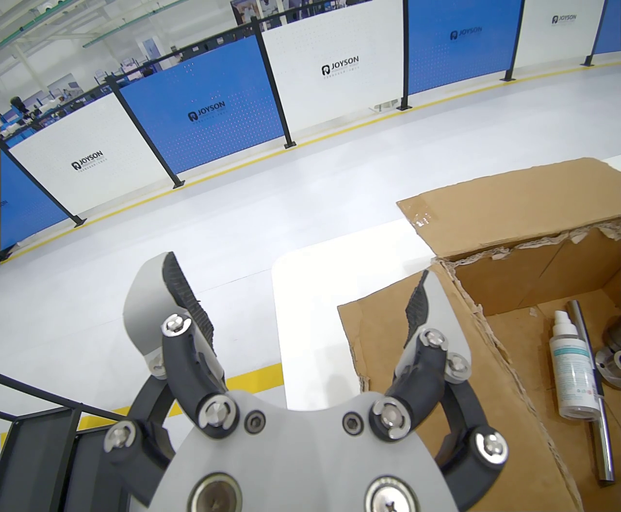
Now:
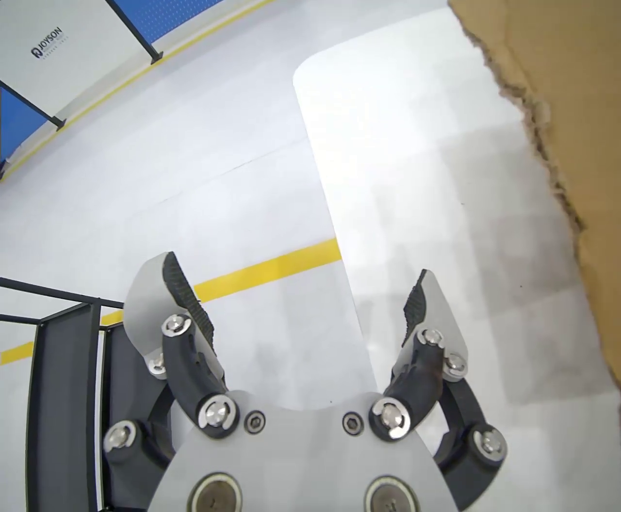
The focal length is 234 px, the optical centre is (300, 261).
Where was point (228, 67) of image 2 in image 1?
[234, 200]
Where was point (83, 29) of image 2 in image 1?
[121, 155]
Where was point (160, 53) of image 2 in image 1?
[182, 181]
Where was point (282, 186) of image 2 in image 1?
[267, 301]
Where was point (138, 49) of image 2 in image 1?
[164, 176]
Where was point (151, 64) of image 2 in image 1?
[173, 188]
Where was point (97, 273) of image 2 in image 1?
[76, 370]
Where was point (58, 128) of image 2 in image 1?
[77, 225]
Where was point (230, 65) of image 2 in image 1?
[236, 199]
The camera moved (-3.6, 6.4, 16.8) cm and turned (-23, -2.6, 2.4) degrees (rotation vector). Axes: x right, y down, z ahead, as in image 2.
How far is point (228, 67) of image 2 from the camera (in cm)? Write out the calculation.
In image 1: (234, 200)
Lens distortion: too large to triangulate
Depth by eye ~ 160.1 cm
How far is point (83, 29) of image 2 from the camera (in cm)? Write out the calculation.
In image 1: (121, 155)
Lens distortion: too large to triangulate
Depth by eye ~ 171.2 cm
